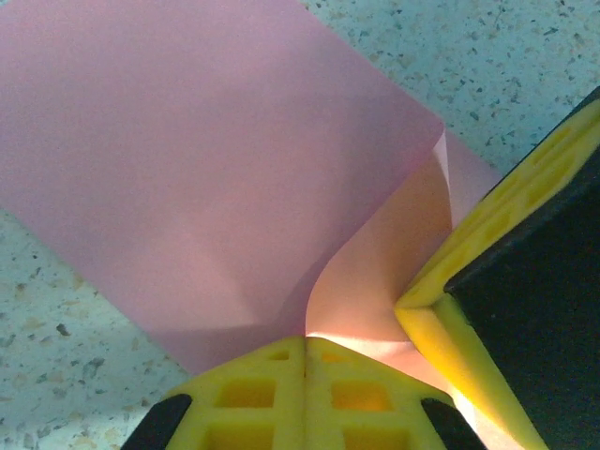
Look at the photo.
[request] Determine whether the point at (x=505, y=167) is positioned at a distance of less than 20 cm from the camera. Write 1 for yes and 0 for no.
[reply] 1
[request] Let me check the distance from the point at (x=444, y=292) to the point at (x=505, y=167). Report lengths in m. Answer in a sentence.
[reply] Going straight from the point at (x=444, y=292) to the point at (x=505, y=167) covers 0.067 m.
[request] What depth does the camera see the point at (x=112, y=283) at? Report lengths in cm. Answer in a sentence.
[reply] In this image, the depth of the point at (x=112, y=283) is roughly 9.3 cm.
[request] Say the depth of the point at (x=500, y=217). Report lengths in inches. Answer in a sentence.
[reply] From the lens, the point at (x=500, y=217) is about 2.6 in away.
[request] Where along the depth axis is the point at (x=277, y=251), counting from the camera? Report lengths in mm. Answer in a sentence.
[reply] The point at (x=277, y=251) is at a depth of 99 mm.
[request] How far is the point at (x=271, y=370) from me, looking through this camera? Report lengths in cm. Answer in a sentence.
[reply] The point at (x=271, y=370) has a depth from the camera of 7.3 cm.
